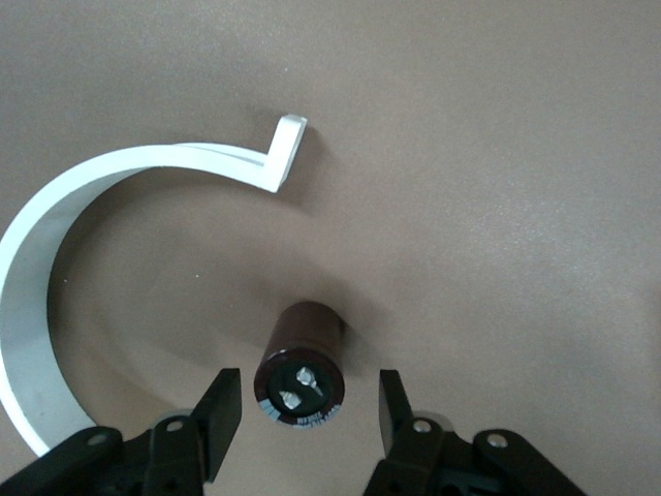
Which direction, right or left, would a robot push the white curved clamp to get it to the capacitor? right
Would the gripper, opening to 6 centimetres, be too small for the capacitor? No.
